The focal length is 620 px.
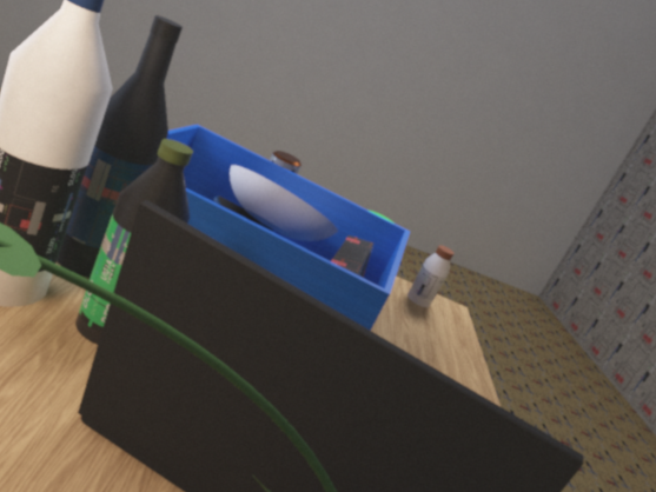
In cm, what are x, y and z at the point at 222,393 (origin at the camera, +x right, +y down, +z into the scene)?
(-7.8, 10.9, 46.3)

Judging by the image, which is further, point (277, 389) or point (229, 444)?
point (229, 444)

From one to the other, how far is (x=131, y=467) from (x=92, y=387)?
72 mm

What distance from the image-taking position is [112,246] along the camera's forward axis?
0.60 metres

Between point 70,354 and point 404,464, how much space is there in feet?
1.14

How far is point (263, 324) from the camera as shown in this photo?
43.1 cm

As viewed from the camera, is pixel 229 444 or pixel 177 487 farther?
pixel 177 487

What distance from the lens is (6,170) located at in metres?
0.56

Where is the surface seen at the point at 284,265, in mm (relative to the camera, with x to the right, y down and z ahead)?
(-53, 24, 761)

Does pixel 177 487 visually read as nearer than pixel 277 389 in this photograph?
No

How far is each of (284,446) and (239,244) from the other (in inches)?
13.83

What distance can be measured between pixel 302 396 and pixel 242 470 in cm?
9.1

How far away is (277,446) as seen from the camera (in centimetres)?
45.9

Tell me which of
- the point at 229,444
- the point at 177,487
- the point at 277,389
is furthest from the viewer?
the point at 177,487

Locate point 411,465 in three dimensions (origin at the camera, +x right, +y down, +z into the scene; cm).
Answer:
(5.7, 14.8, 42.2)

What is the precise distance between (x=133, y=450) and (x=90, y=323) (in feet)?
0.53

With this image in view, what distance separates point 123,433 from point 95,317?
0.483 ft

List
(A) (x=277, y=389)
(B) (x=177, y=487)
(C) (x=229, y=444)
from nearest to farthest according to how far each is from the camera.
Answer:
(A) (x=277, y=389) < (C) (x=229, y=444) < (B) (x=177, y=487)

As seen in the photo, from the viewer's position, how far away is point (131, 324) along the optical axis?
18.71 inches

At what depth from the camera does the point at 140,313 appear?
243 mm

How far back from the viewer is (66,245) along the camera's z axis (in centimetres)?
71.7

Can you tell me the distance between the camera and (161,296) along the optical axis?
0.46 metres

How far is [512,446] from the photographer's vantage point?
0.39 m
